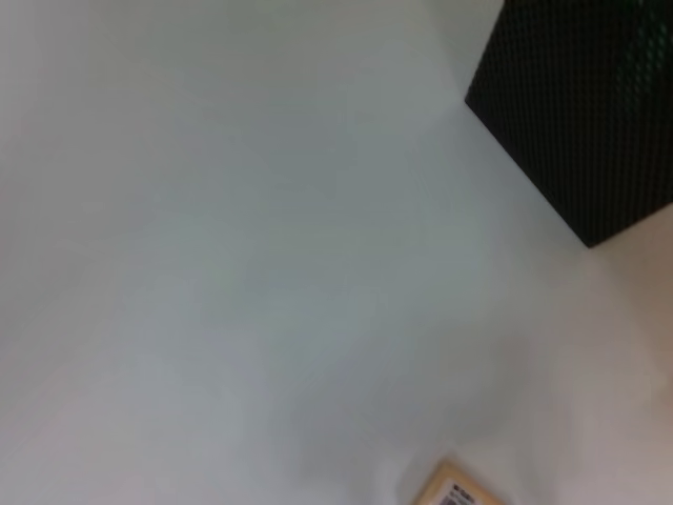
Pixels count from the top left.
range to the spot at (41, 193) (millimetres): 233
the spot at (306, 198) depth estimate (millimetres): 232
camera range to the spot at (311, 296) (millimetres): 225
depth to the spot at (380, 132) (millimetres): 237
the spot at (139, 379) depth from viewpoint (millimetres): 220
